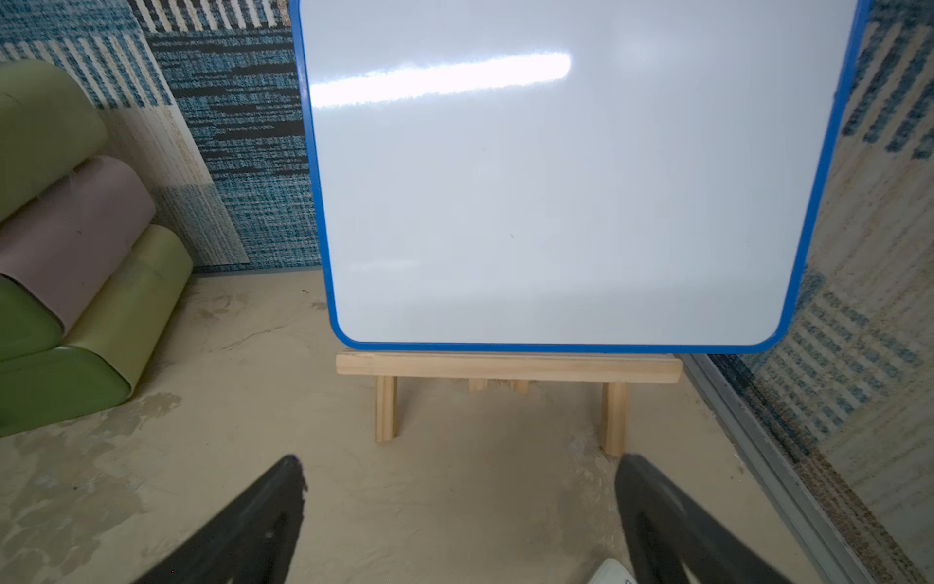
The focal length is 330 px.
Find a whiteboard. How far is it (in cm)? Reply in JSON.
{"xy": [556, 202], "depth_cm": 19.8}
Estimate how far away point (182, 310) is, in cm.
40.0
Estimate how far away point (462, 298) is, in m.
0.219
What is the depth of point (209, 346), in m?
0.355
